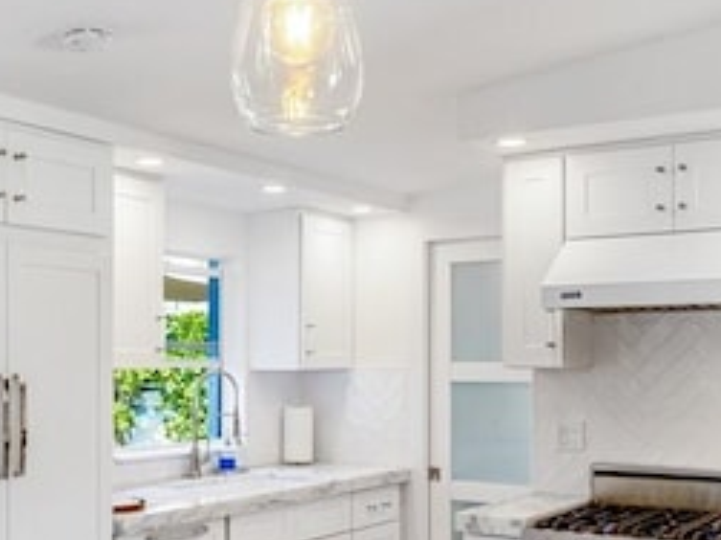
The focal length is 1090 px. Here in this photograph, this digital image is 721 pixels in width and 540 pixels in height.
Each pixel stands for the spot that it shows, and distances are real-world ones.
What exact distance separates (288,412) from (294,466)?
0.93ft

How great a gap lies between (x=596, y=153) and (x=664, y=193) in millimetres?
289

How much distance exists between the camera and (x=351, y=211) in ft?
18.1

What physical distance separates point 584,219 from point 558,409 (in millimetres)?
805

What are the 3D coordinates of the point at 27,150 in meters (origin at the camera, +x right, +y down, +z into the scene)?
(-1.07, -0.38, 3.47)

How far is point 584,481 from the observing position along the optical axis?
4.28m

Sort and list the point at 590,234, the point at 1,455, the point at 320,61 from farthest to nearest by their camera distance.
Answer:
the point at 590,234 > the point at 1,455 > the point at 320,61

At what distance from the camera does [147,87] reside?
3502mm

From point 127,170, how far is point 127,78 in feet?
2.83

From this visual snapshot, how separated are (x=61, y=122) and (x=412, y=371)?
8.15ft

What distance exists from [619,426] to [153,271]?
1913 mm

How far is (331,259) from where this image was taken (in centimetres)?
555

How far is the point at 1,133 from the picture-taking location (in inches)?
134

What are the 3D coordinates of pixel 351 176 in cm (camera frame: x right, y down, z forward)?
(-5, -42, 505)

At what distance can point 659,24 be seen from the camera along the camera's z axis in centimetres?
348

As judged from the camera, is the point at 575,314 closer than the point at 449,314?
Yes

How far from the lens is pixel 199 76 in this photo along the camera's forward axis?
345 centimetres

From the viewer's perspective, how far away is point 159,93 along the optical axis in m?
3.57

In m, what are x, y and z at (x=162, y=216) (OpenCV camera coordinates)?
(-0.81, -0.21, 4.41)

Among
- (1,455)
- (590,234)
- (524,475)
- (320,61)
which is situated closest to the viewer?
(320,61)

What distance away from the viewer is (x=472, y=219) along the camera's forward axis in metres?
5.35
